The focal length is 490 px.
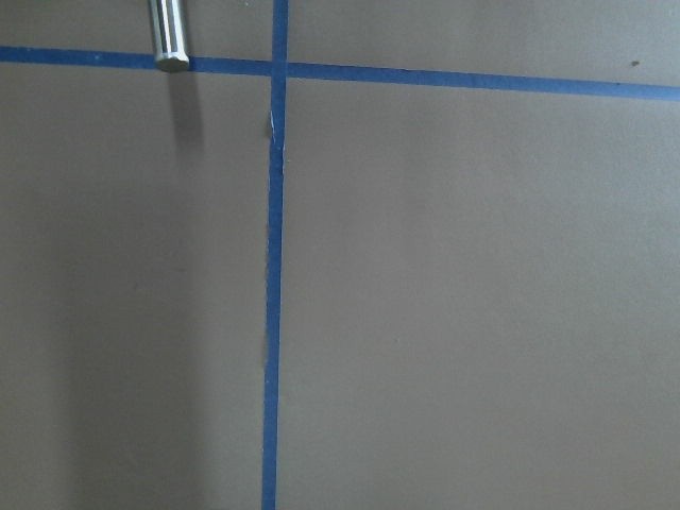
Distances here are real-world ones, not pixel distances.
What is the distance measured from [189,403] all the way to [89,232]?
133mm

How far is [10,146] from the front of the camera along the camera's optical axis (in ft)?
1.037

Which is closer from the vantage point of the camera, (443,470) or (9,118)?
(9,118)

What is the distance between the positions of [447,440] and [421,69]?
0.867 feet

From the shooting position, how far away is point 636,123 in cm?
35.7

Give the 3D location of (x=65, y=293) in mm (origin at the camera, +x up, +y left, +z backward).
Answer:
(-27, 183, -325)

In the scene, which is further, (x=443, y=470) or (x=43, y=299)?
(x=443, y=470)

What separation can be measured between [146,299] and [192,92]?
14.1 cm

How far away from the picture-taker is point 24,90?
31.5 cm

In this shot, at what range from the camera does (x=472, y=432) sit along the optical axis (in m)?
0.358

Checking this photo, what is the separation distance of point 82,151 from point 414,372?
270mm

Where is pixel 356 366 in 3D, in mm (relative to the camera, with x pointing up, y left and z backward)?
(-80, -11, -347)

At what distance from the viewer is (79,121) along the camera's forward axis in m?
0.319

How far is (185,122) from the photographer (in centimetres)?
32.6

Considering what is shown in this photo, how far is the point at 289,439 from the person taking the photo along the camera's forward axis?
345 millimetres

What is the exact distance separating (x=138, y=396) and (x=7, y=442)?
9.0 centimetres

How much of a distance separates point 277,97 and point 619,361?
315mm

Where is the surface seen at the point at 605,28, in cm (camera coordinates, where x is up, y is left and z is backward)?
(16.1, -18.9, -35.1)

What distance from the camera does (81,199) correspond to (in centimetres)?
32.2

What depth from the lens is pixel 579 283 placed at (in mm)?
360
